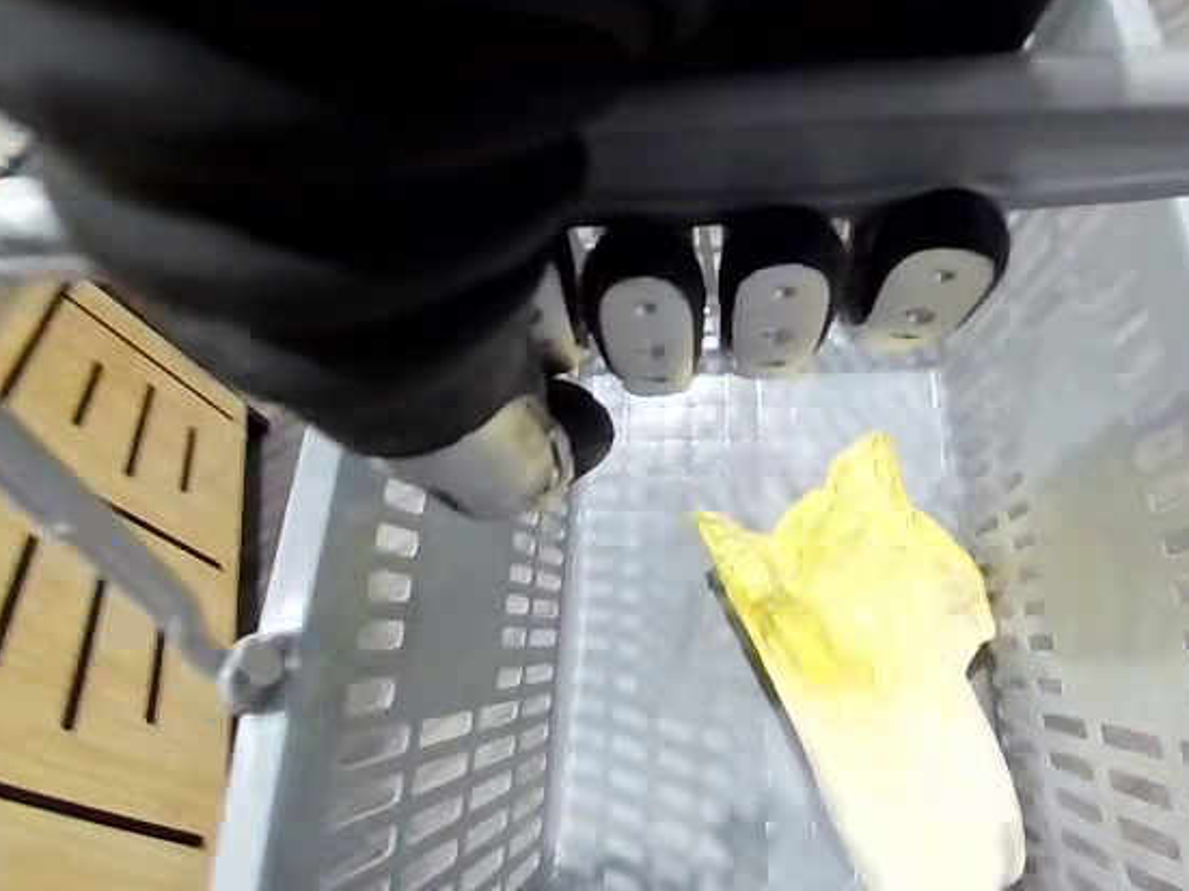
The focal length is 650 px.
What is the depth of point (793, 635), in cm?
30.1
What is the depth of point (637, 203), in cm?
8.0
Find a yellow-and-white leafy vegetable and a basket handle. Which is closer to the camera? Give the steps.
Yellow-and-white leafy vegetable: at (881, 656), depth ~ 28.7 cm
Basket handle: at (881, 124), depth ~ 7.0 cm
Comparison: 7.0 < 28.7
Answer: basket handle
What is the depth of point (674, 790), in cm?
31.5
